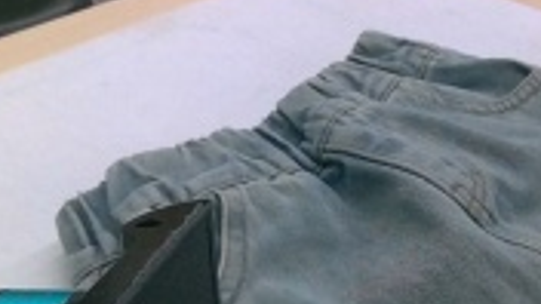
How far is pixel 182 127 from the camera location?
1.253 ft

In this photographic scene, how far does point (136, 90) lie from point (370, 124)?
16.2 centimetres

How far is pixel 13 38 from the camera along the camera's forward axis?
490 millimetres

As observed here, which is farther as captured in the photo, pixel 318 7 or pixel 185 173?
pixel 318 7

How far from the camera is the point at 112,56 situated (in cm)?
45.0

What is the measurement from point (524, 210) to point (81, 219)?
18.5 cm

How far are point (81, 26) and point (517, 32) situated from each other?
30.8 cm

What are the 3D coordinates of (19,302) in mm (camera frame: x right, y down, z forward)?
(-30, 18, 84)

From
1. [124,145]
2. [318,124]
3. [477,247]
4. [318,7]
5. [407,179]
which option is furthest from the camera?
[318,7]

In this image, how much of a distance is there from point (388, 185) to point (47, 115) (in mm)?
207

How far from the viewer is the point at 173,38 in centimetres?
46.8

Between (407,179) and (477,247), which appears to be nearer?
(477,247)

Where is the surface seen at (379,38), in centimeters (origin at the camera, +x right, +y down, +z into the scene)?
(6.5, -6.6, 39.7)

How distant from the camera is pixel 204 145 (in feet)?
1.007

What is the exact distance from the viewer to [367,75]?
14.26 inches

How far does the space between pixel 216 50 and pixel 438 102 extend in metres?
0.165

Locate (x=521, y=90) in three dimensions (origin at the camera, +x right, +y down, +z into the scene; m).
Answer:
(0.141, -0.036, 0.367)

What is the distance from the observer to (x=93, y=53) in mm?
453

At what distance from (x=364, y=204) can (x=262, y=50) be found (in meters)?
0.191

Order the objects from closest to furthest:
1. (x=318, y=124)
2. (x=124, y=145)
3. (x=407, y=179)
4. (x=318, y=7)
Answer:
1. (x=407, y=179)
2. (x=318, y=124)
3. (x=124, y=145)
4. (x=318, y=7)

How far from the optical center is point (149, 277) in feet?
0.269

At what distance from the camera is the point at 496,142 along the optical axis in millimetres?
298

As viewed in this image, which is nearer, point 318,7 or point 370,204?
point 370,204
